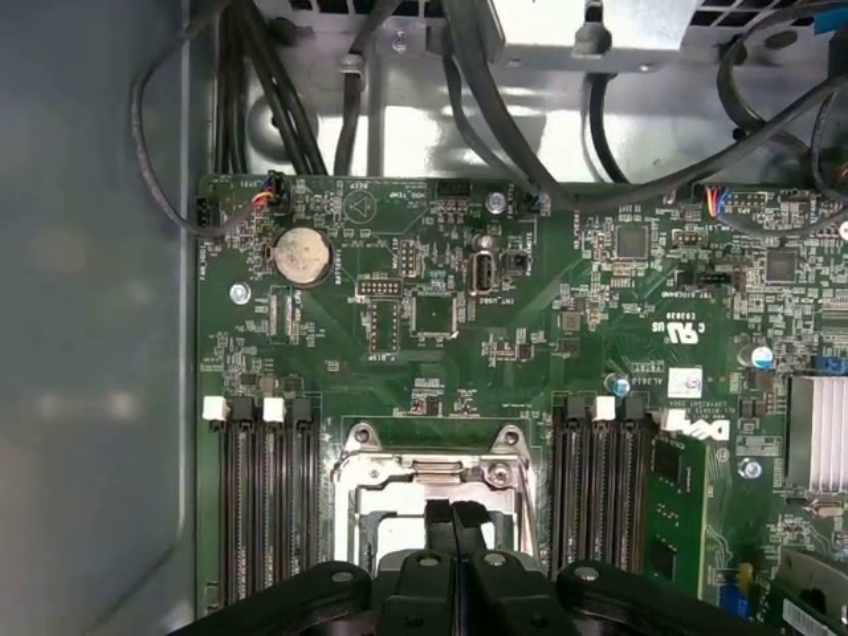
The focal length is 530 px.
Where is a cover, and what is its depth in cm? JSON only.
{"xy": [399, 467], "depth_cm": 19.2}
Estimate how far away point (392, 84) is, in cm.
20.7
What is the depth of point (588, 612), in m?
0.104
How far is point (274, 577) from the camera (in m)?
0.196
